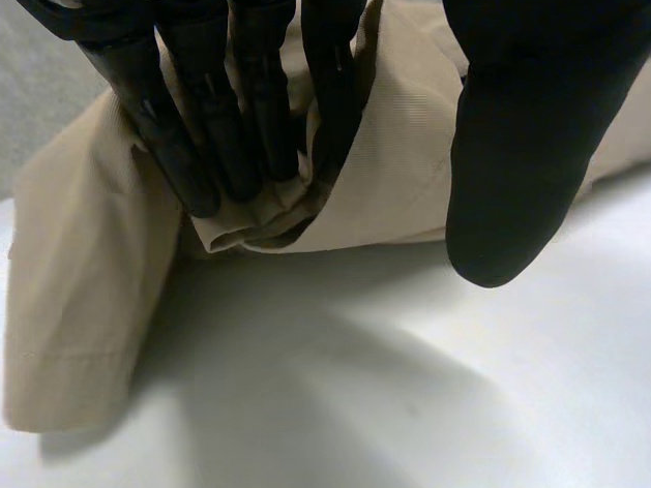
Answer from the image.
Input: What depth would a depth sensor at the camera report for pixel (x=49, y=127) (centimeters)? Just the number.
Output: 54.2
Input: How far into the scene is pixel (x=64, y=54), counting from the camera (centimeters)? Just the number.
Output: 52.9
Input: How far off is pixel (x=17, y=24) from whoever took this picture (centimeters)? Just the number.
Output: 49.4
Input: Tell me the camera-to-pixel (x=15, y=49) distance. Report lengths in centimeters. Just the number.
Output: 50.0
